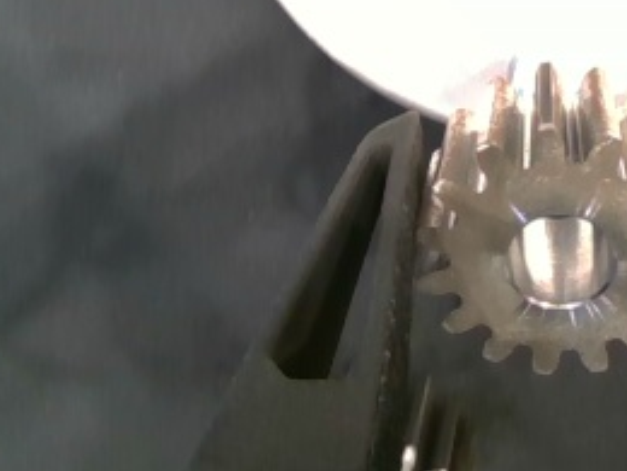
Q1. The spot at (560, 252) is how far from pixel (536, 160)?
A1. 14 millimeters

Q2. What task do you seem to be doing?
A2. Handling or assembling a gear

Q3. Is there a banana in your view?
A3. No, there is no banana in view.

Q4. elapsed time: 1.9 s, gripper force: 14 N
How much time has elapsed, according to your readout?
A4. The elapsed time is 1.9 s.

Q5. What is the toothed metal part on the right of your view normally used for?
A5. It is a gear, normally used to transmit rotation between parts of a machine.

